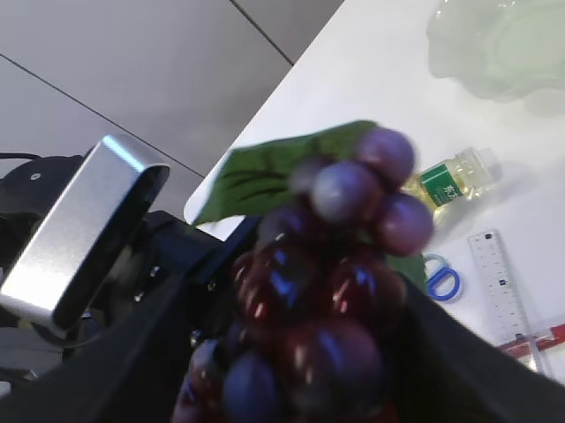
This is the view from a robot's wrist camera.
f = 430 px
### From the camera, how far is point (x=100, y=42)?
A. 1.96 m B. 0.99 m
B

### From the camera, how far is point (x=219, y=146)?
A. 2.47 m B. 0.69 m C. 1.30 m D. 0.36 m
C

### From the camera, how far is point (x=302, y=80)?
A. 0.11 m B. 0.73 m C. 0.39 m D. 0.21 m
B

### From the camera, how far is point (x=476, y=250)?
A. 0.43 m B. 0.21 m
A

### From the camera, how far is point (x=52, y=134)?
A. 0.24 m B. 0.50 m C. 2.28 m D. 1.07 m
D

